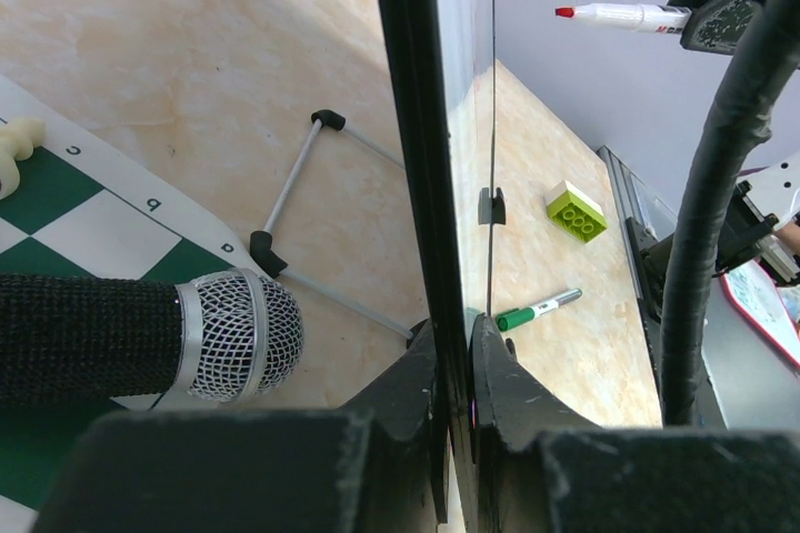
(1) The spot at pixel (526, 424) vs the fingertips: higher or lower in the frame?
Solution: Lower.
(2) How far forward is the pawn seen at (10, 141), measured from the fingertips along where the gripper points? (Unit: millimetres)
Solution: 71 mm.
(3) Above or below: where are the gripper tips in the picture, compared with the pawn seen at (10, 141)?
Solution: Below.
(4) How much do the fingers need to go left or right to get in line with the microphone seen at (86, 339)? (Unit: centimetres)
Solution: Left 11.1 cm.
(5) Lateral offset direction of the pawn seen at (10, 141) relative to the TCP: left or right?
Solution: Left.
